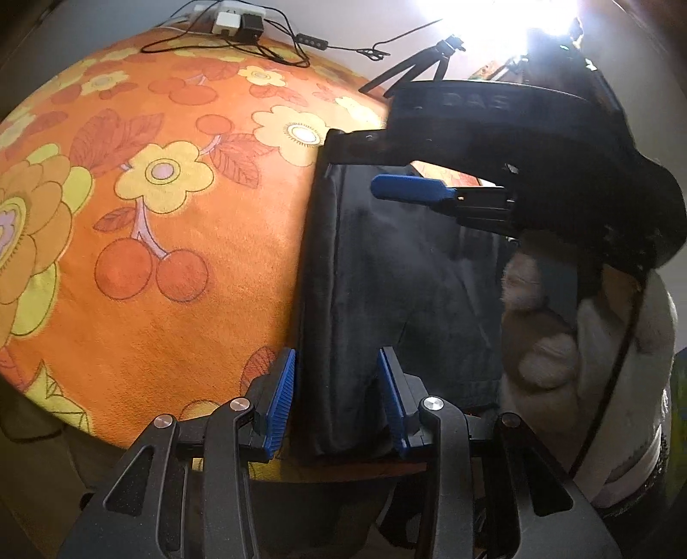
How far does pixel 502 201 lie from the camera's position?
5.08 inches

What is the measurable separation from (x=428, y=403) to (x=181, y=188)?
0.171 metres

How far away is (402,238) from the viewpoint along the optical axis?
199mm

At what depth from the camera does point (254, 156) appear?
177mm

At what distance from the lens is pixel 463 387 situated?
15.9 cm

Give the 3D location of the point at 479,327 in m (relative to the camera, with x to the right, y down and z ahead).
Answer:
(0.116, 0.035, 0.196)

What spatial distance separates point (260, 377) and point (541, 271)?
0.389 feet

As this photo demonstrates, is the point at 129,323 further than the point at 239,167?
No

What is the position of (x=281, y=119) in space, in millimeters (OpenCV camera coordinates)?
(-57, -161, 217)

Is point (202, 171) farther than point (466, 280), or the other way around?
point (466, 280)

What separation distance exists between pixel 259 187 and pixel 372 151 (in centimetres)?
8.7

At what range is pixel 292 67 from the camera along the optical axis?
302mm

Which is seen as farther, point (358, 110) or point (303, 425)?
point (358, 110)

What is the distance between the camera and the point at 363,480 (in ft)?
0.371

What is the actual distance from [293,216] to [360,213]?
0.049m

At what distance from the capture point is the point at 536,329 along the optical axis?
83 millimetres

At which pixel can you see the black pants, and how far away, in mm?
(387, 274), 174 mm

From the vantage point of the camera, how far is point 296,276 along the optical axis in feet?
0.494

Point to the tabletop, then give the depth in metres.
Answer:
(162, 240), 0.117 metres
